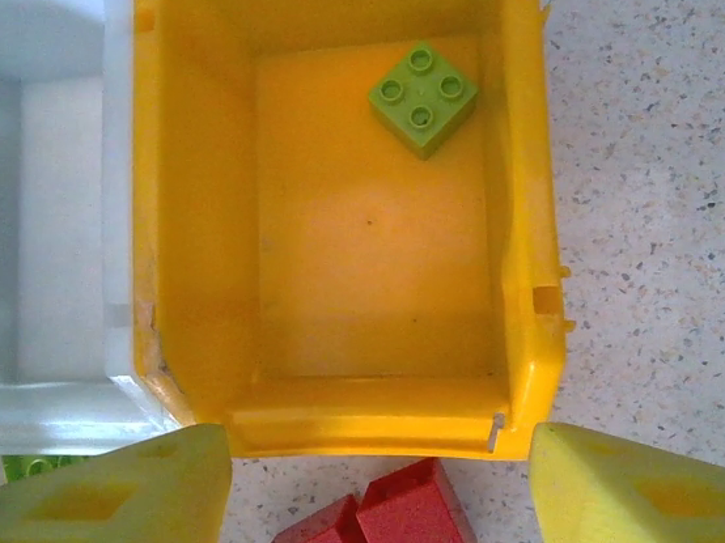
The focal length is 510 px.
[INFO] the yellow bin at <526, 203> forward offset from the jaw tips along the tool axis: 0.061 m.
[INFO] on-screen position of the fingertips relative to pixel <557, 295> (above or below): Below.
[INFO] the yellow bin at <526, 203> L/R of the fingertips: Right.
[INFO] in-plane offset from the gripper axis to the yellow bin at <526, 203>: Right: 0.040 m; up: 0.025 m.
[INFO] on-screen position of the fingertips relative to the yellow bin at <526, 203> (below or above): Below.
